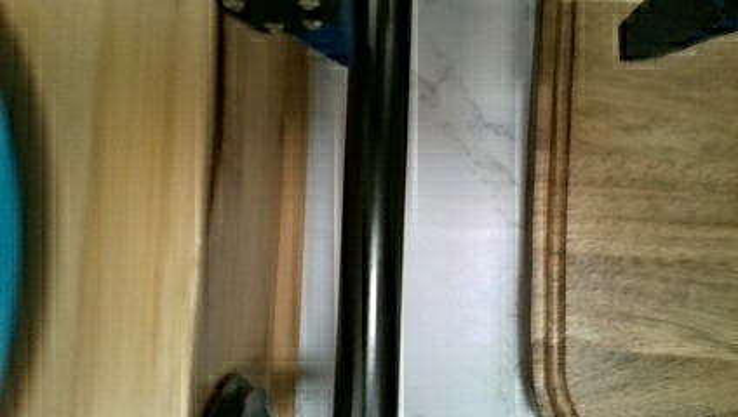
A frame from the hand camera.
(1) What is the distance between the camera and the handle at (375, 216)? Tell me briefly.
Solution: Maybe 17.3 cm.
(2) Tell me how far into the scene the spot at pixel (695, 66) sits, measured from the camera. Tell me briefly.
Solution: Approximately 24.1 cm.
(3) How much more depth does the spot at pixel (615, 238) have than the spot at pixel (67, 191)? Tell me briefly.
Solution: 10.0 cm.
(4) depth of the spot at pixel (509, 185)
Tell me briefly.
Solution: 25.9 cm or so.
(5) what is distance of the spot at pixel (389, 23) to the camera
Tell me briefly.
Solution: Estimated at 17.8 cm.
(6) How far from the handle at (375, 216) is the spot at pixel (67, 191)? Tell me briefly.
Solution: Around 8.7 cm, point to point.
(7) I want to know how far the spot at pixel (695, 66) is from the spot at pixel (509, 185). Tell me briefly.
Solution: About 9.6 cm, straight-line.
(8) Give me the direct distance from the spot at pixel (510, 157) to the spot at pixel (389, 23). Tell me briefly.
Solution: 10.9 cm or so.
